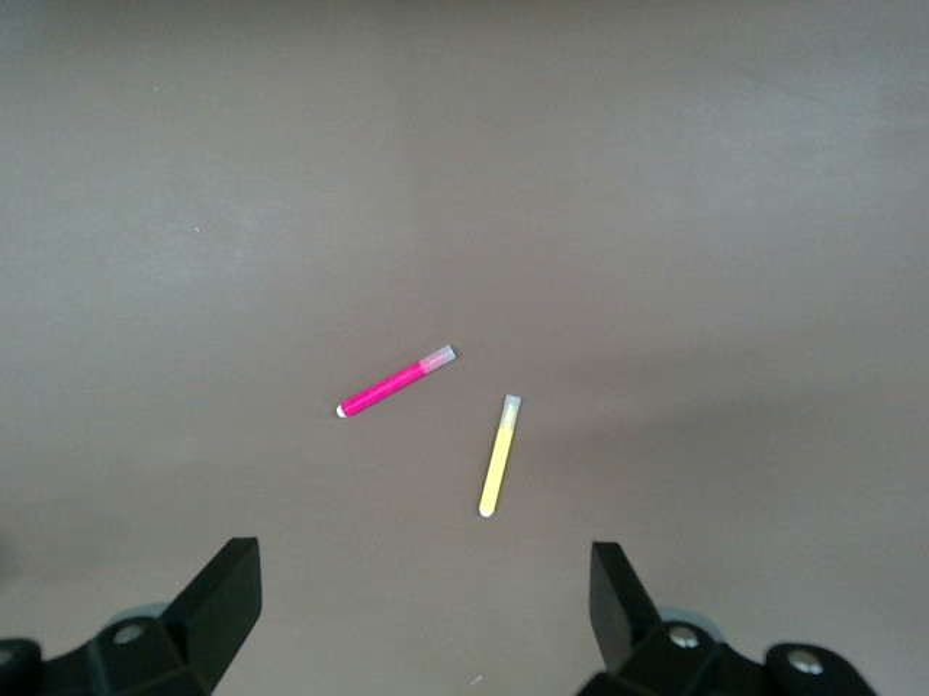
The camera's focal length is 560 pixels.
fingertip-to-yellow pen at (x=511, y=406) lateral offset:
Right 6.0 cm
measured fingertip distance to the magenta pen at (x=443, y=355):
41.6 cm
fingertips to the yellow pen at (x=511, y=406) along approach axis:
41.8 cm
